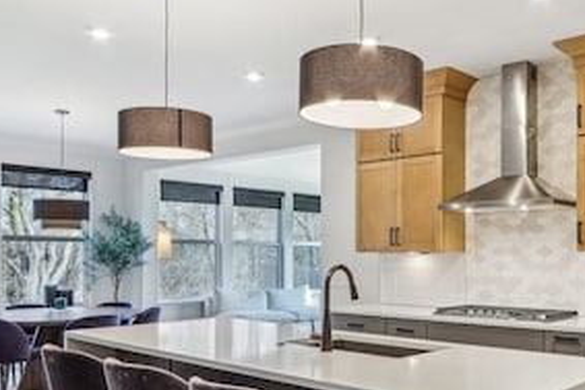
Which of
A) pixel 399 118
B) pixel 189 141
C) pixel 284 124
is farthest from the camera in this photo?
pixel 284 124

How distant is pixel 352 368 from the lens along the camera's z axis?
2.39 meters

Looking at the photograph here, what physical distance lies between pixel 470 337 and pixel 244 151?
404 centimetres

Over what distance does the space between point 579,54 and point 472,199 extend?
1.16 m

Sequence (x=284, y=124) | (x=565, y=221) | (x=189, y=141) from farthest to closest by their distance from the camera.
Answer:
(x=284, y=124) → (x=565, y=221) → (x=189, y=141)

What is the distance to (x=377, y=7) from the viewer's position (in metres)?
3.82

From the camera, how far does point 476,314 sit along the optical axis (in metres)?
4.41

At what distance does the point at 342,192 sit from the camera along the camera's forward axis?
6299 millimetres

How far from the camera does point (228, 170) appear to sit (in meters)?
9.59

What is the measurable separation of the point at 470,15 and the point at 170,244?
574 cm

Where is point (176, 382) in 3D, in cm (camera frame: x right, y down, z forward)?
(-44, 74, 265)

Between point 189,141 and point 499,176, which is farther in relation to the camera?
point 499,176

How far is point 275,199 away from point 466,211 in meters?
5.87

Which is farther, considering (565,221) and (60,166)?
(60,166)

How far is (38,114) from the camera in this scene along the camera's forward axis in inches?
277

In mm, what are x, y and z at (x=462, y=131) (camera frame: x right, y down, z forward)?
(1340, -502, 5170)

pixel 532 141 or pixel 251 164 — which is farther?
pixel 251 164

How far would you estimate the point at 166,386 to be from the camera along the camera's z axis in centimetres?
268

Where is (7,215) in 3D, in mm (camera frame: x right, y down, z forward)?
(-3262, 278, 8438)

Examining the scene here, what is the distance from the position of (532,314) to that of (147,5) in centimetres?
303

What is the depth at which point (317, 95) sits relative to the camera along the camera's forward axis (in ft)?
8.09

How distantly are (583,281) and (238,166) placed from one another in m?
5.52

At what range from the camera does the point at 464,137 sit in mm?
5186
